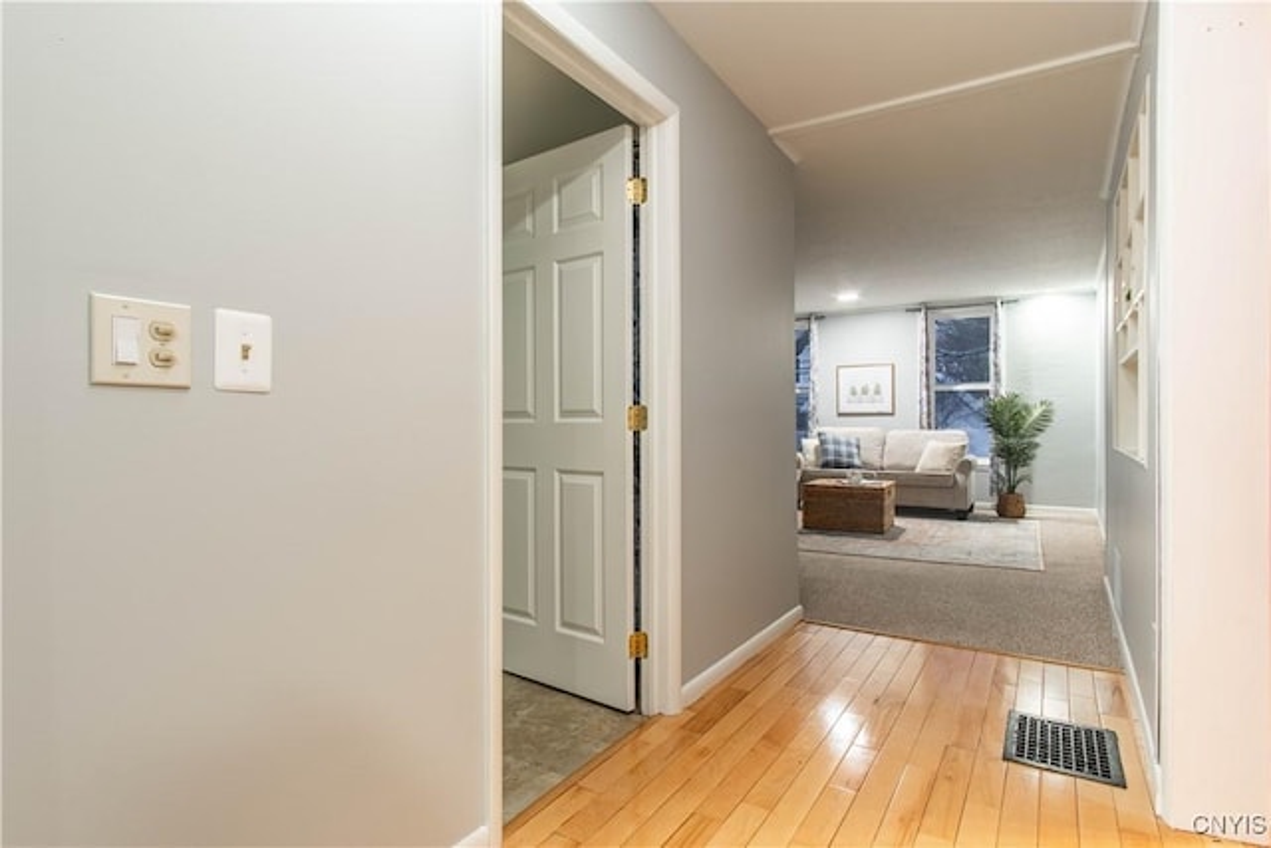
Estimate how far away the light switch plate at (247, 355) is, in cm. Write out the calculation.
Edge pixels: (243, 311), (243, 392)
Actual size ≈ 12.8 cm
Size in the image = 392 - 311 = 81 px
Focal length ≈ 670 px
Depth = focal length * actual size / size in the image = 670 * 12.8 / 81 = 105.9 cm
